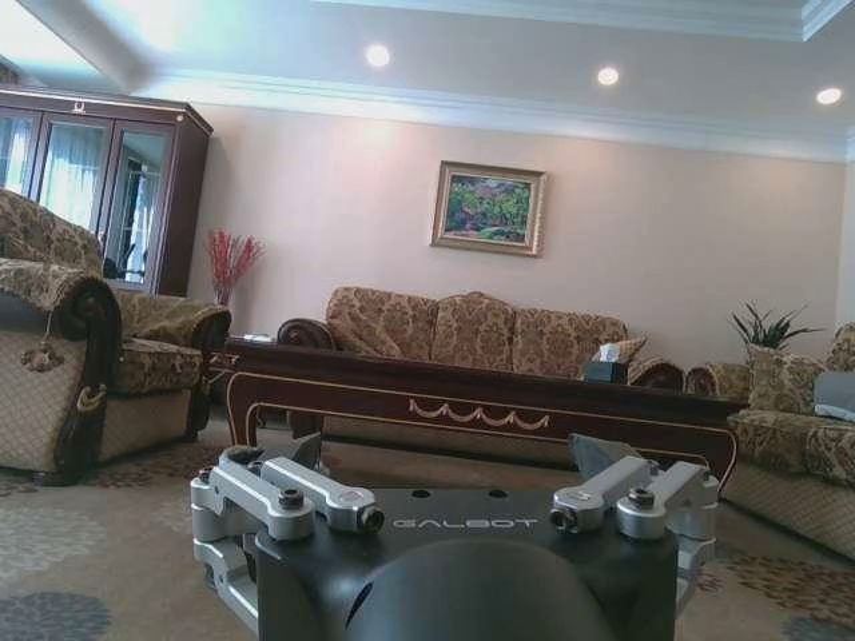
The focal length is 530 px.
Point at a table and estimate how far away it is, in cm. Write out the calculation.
Position in the image: (469, 395)
Endpoints: (228, 390), (735, 451)
Apparent span = √((735 - 228)² + (451 - 390)²) = 511 px
Physical span ≈ 164.0 cm
Depth = focal length · physical span / apparent span = 530 · 164.0 / 511 = 170.1 cm
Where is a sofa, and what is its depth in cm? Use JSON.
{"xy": [469, 334], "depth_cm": 350.3}
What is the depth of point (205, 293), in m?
3.855
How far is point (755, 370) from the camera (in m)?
2.451
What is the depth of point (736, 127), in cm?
385.6
